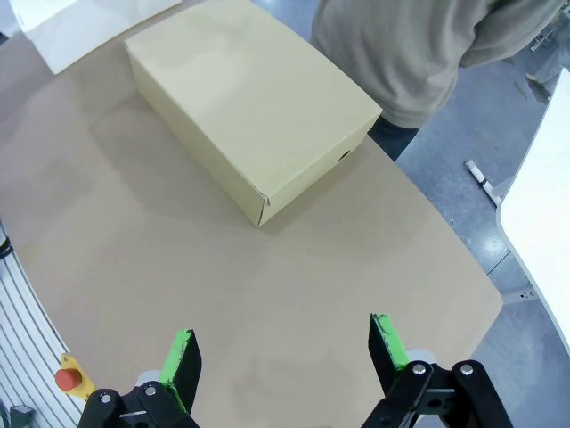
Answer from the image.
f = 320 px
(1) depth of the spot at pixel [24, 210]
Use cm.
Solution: About 41.5 centimeters.
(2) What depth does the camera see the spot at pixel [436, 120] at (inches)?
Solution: About 69.2 inches.
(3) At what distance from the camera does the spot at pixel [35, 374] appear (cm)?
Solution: About 45.0 centimeters.
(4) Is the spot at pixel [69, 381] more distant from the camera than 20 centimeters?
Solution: Yes.
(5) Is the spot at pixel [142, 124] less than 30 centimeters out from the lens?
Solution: No.
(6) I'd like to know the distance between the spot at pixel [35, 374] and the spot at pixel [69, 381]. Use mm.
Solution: About 174 millimeters.
